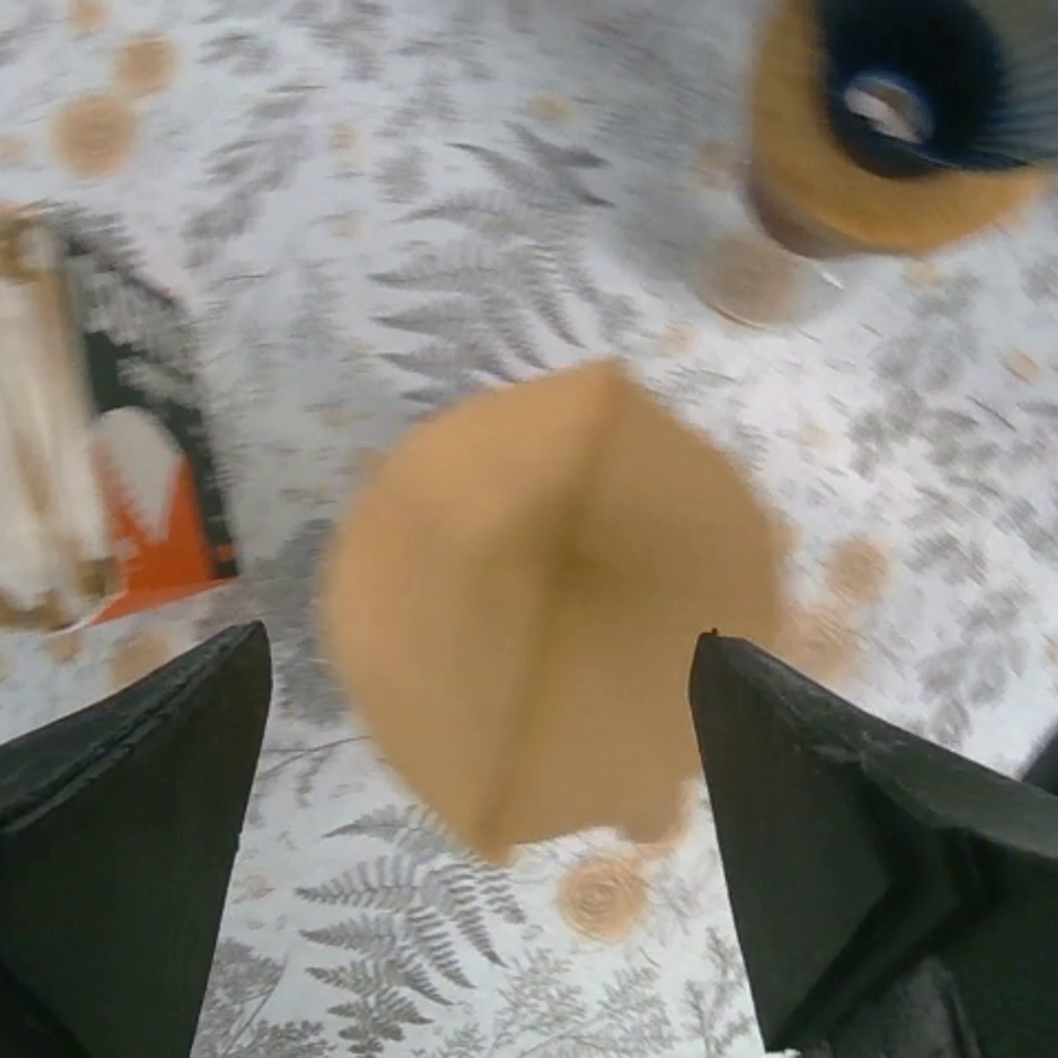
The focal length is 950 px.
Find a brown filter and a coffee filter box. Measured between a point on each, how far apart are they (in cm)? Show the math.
Brown filter: pixel (554, 534), depth ≈ 28.1 cm
Coffee filter box: pixel (62, 490), depth ≈ 31.4 cm
Difference in the image plane ≈ 16.2 cm
Depth difference = 31.4 − 28.1 = 3.3 cm
Total distance = √(difference in the image plane² + depth difference²) = √(16.2² + 3.3²) = 16.5 cm
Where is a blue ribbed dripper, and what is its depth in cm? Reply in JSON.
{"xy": [970, 82], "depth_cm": 29.4}
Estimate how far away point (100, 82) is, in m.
0.45
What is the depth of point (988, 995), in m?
0.06
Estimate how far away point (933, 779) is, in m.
0.09
